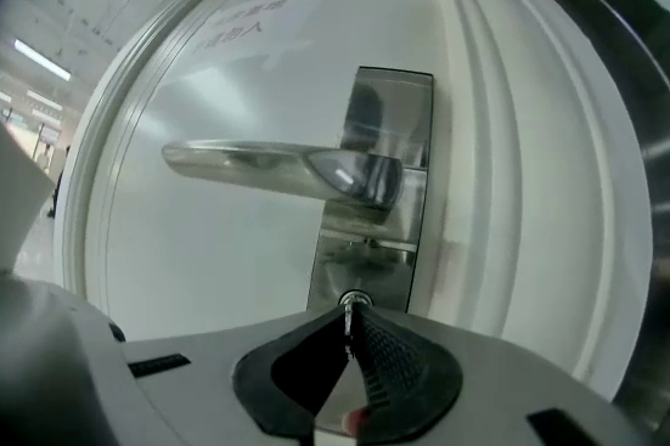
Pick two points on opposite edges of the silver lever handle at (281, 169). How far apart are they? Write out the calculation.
Real size: about 1.8 cm
Opposite edges: (277, 191), (286, 144)
Size in pixels = sqrt((286 - 277)^2 + (191 - 144)^2) = 48 px
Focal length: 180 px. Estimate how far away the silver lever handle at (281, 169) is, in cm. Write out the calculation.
Depth = focal length * real size / size in pixels = 180 * 1.8 / 48 = 6.8 cm
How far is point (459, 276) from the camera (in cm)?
8.9
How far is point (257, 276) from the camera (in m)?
0.130
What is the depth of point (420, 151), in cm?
12.3
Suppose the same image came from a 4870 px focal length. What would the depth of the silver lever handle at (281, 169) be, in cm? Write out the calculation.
Depth = focal length * real size / size in pixels = 4870 * 1.8 / 48 = 182.6 cm
